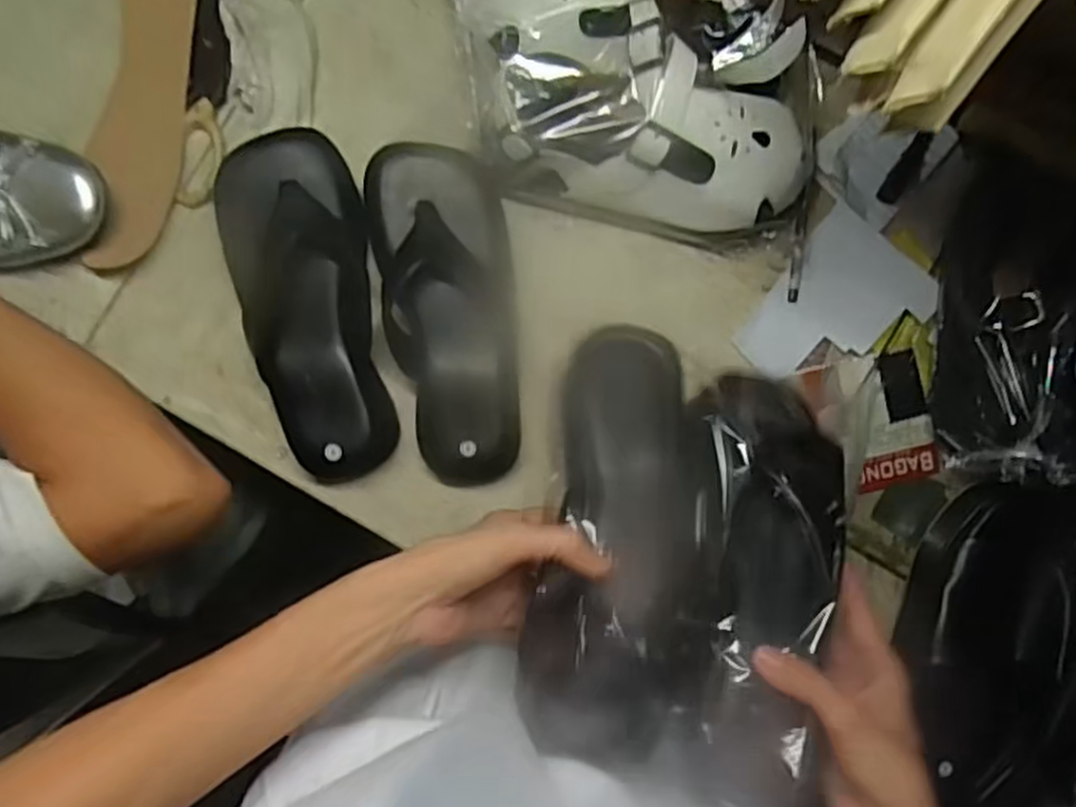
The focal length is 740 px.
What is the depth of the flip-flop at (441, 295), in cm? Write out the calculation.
Endpoints: (424, 143), (476, 486)
True size ≈ 25.1 cm
Size in the image = √((476 - 424)² + (486 - 143)²) = 347 px
Distance = focal length × true size / size in the image = 740 × 25.1 / 347 = 53.5 cm
